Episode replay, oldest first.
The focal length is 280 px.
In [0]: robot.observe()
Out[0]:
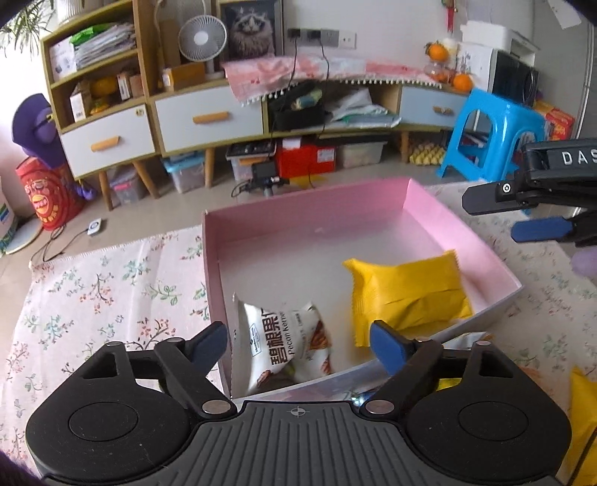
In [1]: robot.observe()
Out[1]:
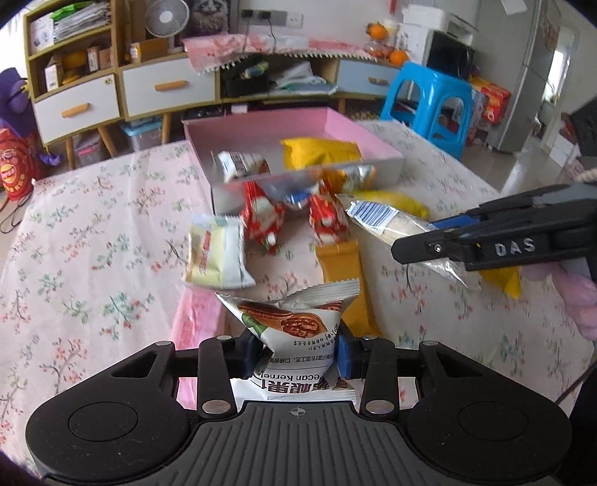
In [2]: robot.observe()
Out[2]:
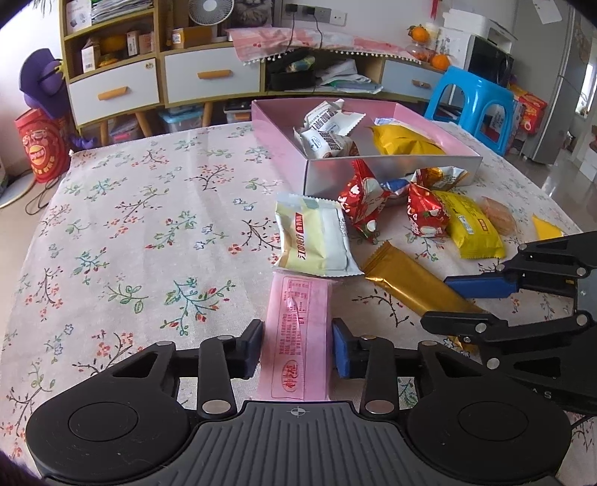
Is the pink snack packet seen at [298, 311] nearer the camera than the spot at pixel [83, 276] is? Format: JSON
{"answer": true}
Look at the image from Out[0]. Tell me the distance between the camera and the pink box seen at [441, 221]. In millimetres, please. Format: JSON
{"answer_mm": 288}
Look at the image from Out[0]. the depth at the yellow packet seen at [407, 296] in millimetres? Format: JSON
{"answer_mm": 195}
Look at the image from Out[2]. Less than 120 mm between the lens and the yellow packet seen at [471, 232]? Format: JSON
{"answer": false}
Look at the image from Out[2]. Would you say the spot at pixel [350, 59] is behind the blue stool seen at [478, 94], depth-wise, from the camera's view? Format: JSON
{"answer": true}
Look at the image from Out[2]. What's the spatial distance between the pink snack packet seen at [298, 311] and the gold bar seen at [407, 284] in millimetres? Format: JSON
{"answer_mm": 87}
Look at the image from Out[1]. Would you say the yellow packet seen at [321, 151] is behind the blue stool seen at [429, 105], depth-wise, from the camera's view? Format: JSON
{"answer": false}
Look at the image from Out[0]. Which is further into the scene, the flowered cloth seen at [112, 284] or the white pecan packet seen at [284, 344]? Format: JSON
{"answer": "flowered cloth"}
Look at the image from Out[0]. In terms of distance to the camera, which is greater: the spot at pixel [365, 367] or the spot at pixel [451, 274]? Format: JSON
{"answer": "spot at pixel [451, 274]"}
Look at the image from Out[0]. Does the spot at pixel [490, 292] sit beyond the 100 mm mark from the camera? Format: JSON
{"answer": true}
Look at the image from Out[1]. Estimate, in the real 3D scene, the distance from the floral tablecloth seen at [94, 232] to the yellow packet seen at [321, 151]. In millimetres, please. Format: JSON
{"answer_mm": 288}
